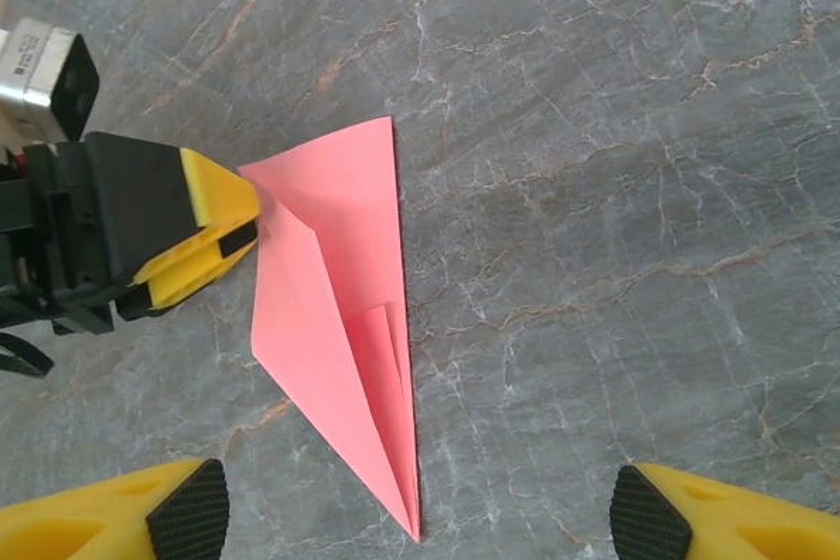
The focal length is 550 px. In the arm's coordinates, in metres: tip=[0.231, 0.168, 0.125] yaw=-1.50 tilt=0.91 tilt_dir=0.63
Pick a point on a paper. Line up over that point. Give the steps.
Paper: pixel (330, 314)
Spot straight below the gripper: (610, 460)
Offset right in the image ≈ -0.124 m
Offset up in the image ≈ 0.064 m
Image right, in the arm's axes = (cos(yaw), sin(yaw)) = (cos(-1.50), sin(-1.50)) = (0.071, -0.997)
Image up, in the arm's axes = (-sin(yaw), cos(yaw)) = (0.997, 0.071)
Move = offset right · image right + offset up · image up = -0.124 · (0.071, -0.997) + 0.064 · (0.997, 0.071) = (0.055, 0.128) m
Goal = tip + move = (0.231, 0.168) + (0.055, 0.128) = (0.286, 0.296) m
Length of the move = √(0.055² + 0.128²) = 0.139 m
Lined up to begin with (within 0.02 m)? 0.139 ≥ 0.02, so no
